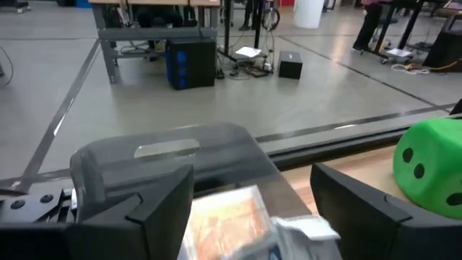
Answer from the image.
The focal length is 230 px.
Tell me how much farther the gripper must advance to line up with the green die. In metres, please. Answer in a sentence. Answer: Only counting the approach direction, the green die is forward of the fingertip plane by 0.114 m.
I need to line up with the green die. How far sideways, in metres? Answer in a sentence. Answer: Relative to the jaws, the side-to-side position of the green die is 0.185 m to the right.
